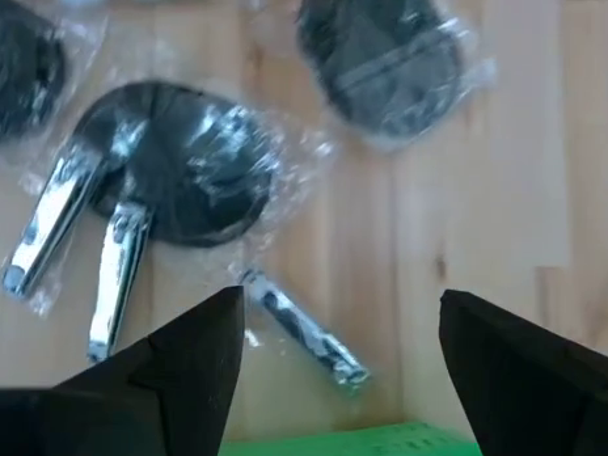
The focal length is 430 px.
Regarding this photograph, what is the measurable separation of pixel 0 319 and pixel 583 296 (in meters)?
0.296

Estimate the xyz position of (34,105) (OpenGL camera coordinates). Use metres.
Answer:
(-0.129, 0.059, -0.202)

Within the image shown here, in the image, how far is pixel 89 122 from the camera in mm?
200

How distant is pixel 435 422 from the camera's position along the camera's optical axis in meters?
0.216

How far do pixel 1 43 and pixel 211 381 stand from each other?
0.683 ft

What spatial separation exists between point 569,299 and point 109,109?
253mm

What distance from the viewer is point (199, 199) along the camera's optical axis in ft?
0.667

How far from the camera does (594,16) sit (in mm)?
237

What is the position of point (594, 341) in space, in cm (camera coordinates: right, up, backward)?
(15.5, -6.0, -22.6)

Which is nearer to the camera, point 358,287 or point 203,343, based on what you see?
point 203,343

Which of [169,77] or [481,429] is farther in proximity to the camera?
[169,77]

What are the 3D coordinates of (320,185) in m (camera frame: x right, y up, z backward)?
(0.008, 0.022, -0.218)

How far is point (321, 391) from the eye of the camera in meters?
0.212

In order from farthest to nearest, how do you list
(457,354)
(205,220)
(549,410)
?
(205,220) > (457,354) > (549,410)

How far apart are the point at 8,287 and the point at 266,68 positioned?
0.164 meters

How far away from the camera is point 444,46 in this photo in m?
0.221

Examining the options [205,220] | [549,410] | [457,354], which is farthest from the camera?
[205,220]

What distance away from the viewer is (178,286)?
20.9cm

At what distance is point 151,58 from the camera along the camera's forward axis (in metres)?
0.214

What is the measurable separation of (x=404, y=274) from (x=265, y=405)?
0.096 metres

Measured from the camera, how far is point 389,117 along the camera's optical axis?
0.709 feet

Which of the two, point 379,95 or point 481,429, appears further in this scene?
point 379,95

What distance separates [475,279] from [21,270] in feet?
0.731
